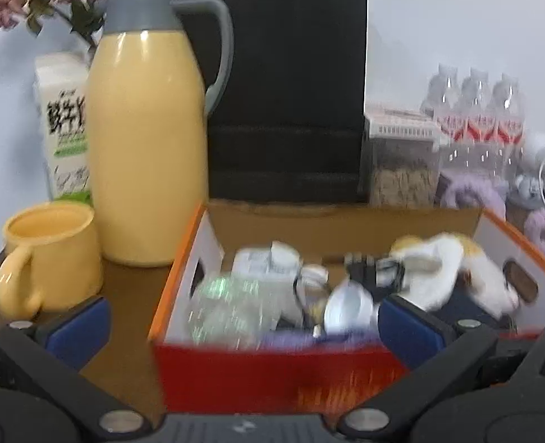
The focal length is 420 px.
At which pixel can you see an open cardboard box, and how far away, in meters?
[181, 270], 0.309 meters

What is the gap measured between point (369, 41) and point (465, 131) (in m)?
0.211

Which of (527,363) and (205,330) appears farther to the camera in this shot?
(205,330)

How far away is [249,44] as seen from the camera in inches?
20.18

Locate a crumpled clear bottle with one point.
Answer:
(232, 304)

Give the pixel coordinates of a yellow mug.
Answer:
(52, 254)

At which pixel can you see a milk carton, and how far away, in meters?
(69, 136), 0.480 meters

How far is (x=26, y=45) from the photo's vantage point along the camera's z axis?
58.3 cm

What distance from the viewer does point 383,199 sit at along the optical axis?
573 mm

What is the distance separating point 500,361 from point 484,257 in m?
0.316

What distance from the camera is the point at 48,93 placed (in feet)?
1.473

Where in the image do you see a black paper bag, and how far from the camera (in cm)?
(288, 91), 53.2 cm

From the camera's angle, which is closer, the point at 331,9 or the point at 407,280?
the point at 407,280

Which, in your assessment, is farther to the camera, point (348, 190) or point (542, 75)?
point (542, 75)

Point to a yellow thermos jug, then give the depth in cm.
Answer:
[147, 158], 40.5 cm

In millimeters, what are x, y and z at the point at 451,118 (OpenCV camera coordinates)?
(285, -158, 608)

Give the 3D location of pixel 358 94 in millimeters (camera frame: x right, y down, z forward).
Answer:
(114, -165, 522)

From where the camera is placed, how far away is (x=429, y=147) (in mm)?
529

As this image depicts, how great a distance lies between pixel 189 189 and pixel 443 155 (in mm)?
413

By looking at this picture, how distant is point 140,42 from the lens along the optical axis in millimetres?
375

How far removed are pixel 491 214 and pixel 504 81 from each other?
326 millimetres

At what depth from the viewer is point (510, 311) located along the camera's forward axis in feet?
1.038

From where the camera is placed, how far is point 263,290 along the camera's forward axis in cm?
34.1
